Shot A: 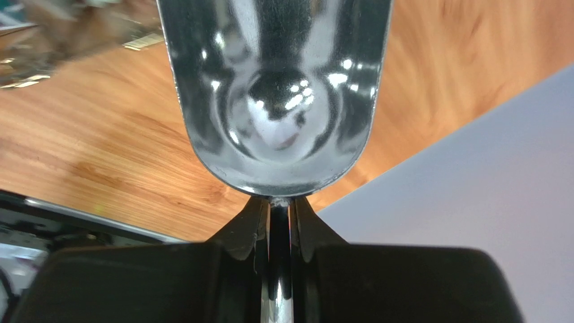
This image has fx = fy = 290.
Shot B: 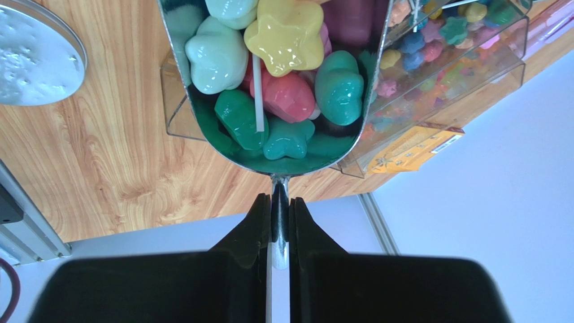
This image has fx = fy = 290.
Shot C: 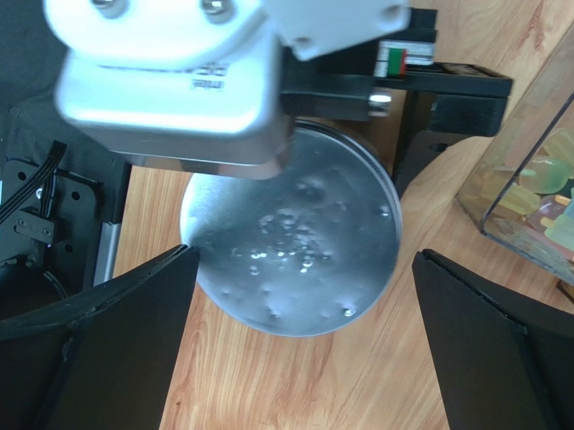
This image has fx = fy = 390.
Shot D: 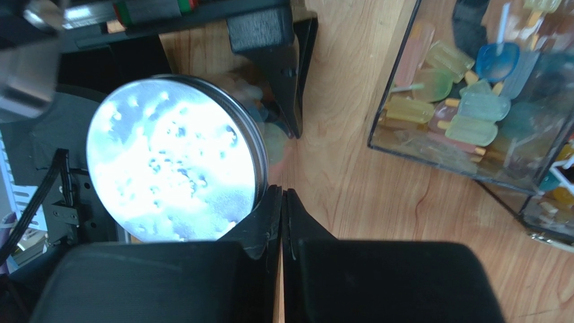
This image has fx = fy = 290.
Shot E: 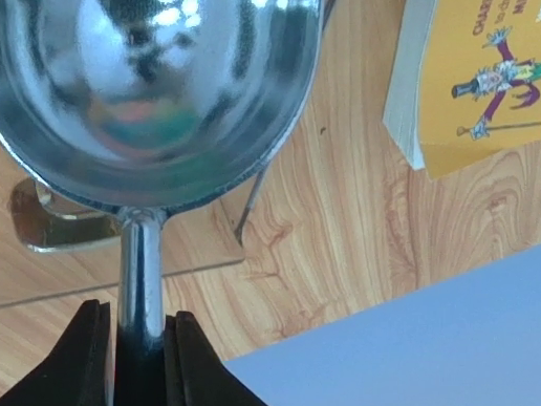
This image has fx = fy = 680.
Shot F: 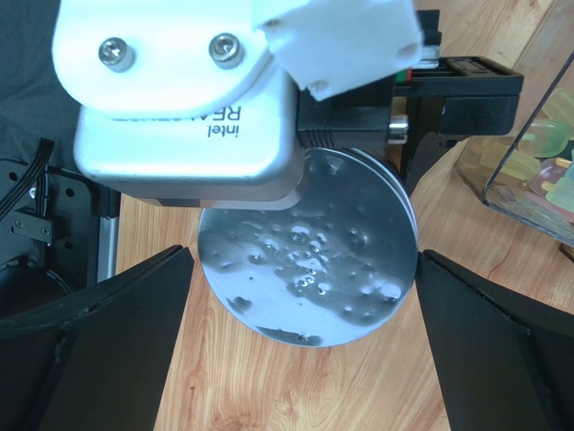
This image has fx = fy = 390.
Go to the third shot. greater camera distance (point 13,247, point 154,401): point 13,247
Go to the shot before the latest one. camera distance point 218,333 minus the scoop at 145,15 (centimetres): 28.4
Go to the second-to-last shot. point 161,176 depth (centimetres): 12.1
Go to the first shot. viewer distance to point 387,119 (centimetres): 33.5
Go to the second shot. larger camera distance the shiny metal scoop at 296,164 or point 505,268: point 505,268
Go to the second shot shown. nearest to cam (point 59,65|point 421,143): point 59,65
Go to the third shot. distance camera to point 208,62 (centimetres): 6.6
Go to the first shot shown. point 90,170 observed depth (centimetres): 29.5
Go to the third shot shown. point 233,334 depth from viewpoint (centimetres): 28.2
